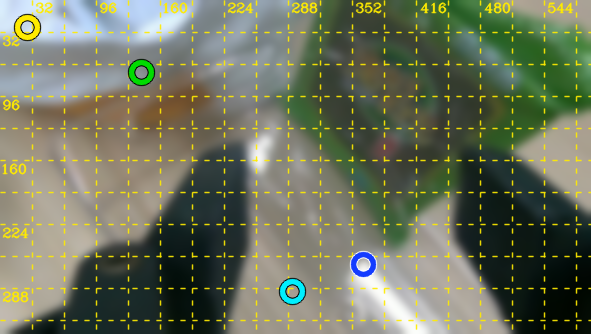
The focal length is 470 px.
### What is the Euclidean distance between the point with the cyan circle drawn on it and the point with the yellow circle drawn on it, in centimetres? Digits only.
21.4

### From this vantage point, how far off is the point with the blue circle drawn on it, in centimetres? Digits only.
26.5

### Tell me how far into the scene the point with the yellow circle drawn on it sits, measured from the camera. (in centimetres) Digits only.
27.2

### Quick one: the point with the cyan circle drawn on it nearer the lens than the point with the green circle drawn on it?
No.

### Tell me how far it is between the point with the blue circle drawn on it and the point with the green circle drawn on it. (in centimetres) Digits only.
15.5

